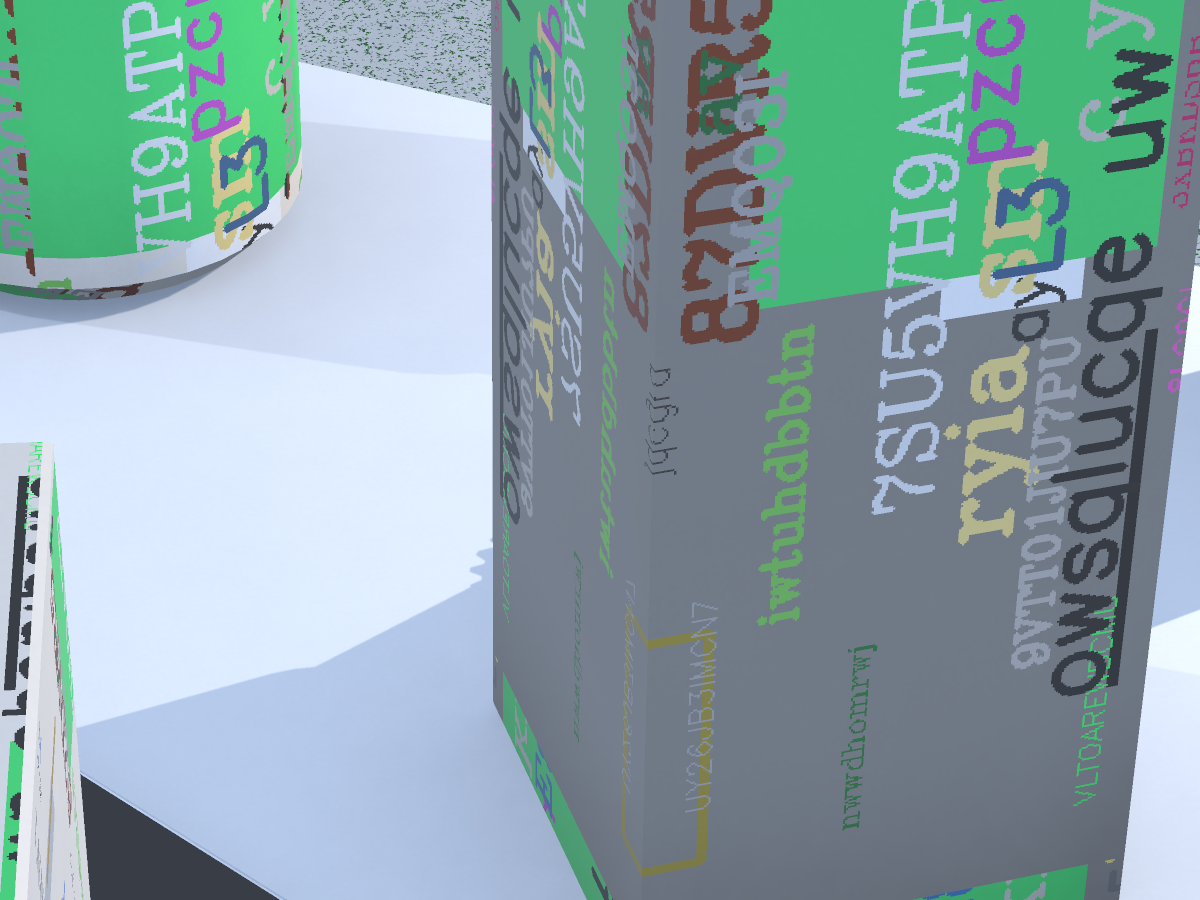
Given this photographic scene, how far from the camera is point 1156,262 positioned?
0.47 meters

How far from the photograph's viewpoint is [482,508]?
61.6 cm

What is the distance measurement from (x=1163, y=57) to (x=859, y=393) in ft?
0.18

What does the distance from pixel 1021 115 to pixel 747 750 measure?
0.313ft

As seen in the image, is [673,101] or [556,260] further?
[556,260]

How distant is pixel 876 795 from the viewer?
0.51 m

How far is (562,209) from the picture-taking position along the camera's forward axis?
487 millimetres

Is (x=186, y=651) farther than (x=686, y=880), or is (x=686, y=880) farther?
(x=186, y=651)

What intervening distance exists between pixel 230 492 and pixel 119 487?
1.8 centimetres

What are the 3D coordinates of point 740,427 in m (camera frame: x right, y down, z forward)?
(0.017, -0.003, 0.467)

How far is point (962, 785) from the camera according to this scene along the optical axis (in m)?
0.51

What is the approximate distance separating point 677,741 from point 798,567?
0.03 m

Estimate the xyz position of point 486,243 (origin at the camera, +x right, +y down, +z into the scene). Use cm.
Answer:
(-2.1, -3.7, 68.5)

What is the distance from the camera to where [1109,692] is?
0.51 m

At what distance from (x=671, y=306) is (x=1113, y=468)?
0.07 metres

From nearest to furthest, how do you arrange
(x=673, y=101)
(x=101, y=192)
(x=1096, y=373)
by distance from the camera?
(x=673, y=101) → (x=1096, y=373) → (x=101, y=192)

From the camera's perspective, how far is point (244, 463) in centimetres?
62.5

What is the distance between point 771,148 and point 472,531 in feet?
0.58

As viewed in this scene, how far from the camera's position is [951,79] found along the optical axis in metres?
0.45

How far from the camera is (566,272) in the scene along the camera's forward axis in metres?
0.49

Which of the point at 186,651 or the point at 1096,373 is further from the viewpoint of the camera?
the point at 186,651

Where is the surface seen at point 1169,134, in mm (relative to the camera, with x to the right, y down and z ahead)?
(70, -39, 462)

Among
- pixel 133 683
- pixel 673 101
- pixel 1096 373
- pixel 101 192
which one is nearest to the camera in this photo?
pixel 673 101
